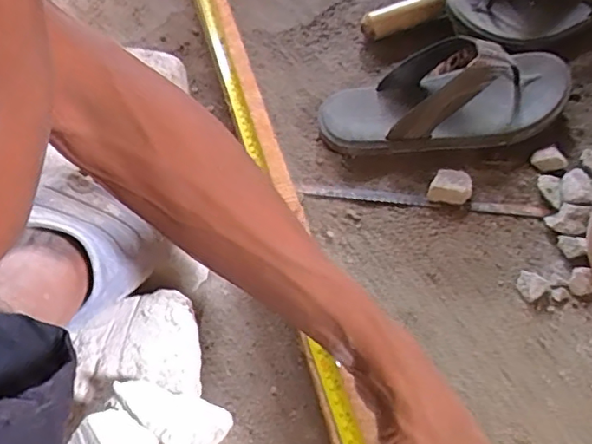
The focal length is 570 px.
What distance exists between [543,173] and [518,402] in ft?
0.79

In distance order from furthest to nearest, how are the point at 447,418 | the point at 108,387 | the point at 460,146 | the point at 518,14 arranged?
the point at 518,14
the point at 460,146
the point at 108,387
the point at 447,418

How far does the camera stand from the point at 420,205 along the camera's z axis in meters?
0.58

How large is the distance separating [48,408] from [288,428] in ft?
0.79

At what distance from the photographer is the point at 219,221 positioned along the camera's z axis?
0.31 metres

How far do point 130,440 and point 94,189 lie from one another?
0.20 m

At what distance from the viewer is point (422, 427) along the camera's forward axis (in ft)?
1.08

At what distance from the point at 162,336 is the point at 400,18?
0.49 meters

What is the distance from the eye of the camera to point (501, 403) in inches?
18.63

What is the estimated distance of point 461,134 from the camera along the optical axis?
2.005 feet

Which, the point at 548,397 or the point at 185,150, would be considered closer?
the point at 185,150

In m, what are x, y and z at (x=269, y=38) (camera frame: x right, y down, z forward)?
(-0.036, -0.243, 0.760)

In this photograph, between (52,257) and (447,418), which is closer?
(447,418)

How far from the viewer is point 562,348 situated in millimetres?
492

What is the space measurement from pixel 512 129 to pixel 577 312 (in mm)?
205

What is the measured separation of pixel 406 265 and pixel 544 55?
0.30m

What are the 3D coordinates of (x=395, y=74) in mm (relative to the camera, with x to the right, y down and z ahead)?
(111, -164, 637)

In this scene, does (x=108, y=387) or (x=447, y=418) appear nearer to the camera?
(x=447, y=418)

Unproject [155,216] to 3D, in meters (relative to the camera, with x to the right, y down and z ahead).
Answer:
(-0.080, -0.003, 0.325)

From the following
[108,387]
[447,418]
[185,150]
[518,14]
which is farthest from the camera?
[518,14]

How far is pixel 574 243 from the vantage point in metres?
0.54

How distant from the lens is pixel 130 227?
0.45 m

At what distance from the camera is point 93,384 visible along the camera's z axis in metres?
0.42
